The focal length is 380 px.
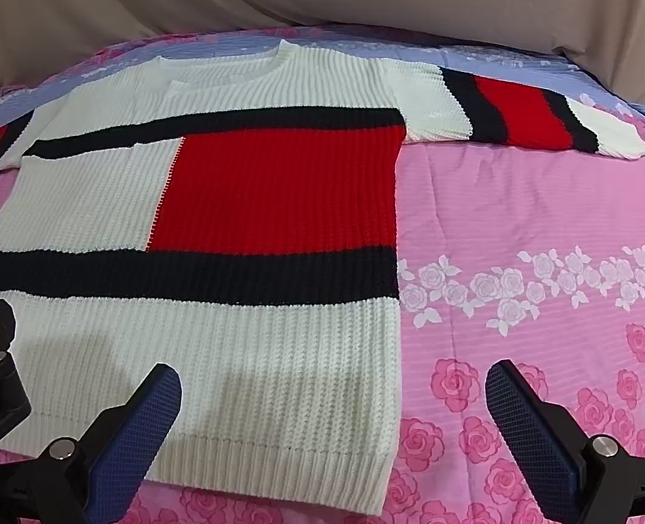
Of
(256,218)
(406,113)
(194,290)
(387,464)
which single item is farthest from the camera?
(406,113)

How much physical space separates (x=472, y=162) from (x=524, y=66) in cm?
32.8

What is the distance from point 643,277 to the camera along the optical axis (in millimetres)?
291

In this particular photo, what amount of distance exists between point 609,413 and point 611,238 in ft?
0.638

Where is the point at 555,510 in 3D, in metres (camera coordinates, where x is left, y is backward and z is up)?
(-0.052, -0.060, -0.057)

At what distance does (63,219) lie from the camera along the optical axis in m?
0.311

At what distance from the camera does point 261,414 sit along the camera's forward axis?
22.6 cm

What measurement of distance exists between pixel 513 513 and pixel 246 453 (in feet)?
0.594

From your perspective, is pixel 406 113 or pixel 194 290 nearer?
pixel 194 290

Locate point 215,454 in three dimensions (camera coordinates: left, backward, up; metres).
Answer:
(0.068, -0.211, -0.120)

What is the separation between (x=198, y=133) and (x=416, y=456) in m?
0.374

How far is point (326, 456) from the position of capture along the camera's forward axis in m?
0.212

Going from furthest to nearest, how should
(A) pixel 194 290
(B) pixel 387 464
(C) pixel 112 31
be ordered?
(C) pixel 112 31, (A) pixel 194 290, (B) pixel 387 464

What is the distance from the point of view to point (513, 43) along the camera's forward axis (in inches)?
20.85

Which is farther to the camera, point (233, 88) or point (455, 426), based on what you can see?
point (233, 88)

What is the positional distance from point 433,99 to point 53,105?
0.568 meters

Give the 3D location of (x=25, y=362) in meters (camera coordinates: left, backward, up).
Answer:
(0.243, -0.233, -0.081)

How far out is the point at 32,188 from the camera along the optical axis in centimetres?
34.2

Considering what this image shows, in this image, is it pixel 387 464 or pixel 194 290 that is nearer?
pixel 387 464

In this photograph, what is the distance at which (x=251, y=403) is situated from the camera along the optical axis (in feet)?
0.756

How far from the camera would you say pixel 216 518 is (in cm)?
19.1

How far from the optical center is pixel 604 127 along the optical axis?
42.9 centimetres

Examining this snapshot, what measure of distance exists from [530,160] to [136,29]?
73.5cm
